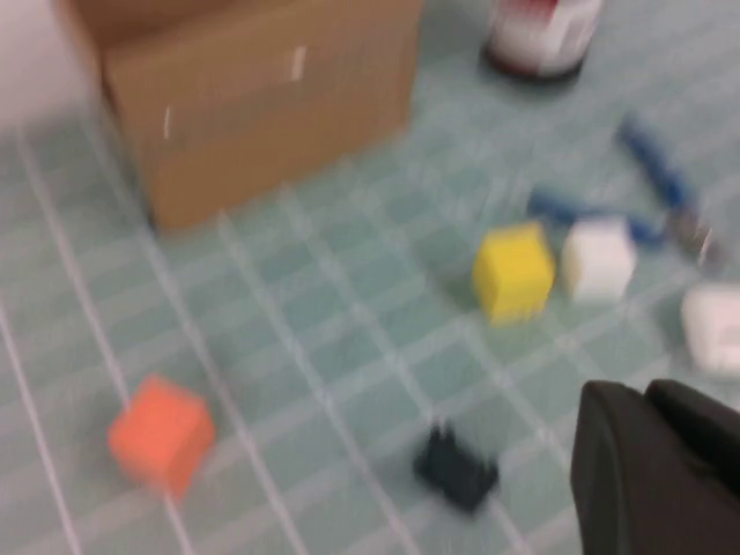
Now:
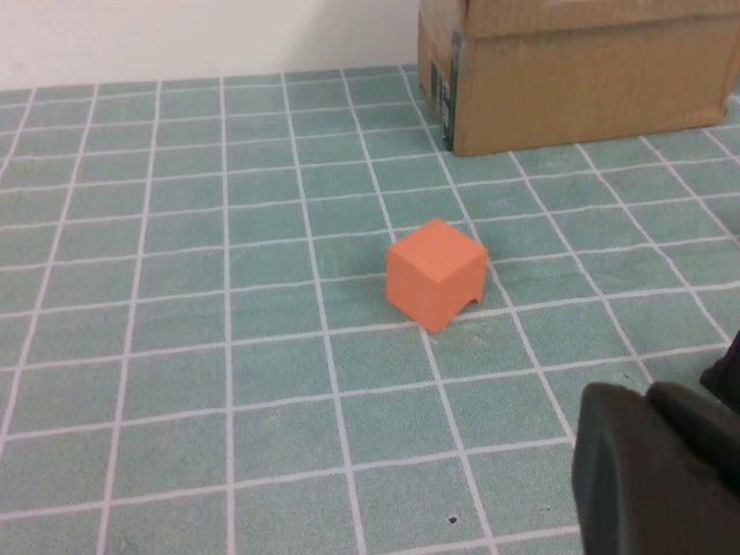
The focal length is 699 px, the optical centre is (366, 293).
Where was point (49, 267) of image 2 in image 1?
out of view
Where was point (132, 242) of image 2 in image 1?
out of view
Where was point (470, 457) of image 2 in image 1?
out of view
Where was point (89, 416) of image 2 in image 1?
out of view
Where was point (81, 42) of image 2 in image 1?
out of view
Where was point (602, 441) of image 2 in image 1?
on the gripper
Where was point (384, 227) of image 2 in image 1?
[106, 360]
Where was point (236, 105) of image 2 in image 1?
out of view
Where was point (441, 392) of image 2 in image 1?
out of view
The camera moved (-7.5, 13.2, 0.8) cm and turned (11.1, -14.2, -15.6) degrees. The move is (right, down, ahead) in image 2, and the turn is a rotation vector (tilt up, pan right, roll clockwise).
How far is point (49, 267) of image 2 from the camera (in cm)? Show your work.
Same point in image 1: out of view, so can't triangulate
Depth by eye ≈ 39.4 cm
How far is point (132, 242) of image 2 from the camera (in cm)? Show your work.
Same point in image 1: out of view, so can't triangulate
Depth by eye ≈ 41.1 cm
